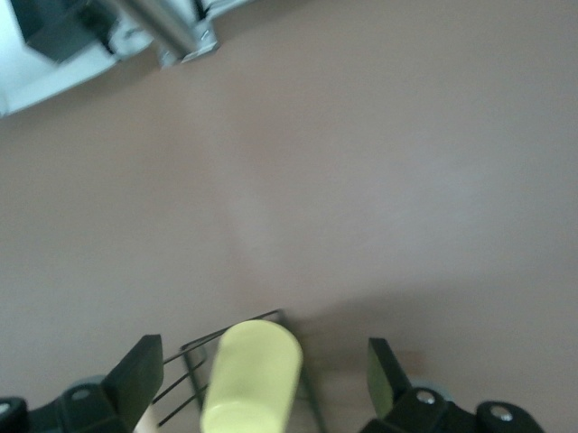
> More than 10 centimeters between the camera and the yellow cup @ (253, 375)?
Yes.
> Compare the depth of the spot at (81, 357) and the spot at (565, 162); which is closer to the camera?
spot at (565, 162)
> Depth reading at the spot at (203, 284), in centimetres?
42.1
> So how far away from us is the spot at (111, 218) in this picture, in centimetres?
46.3
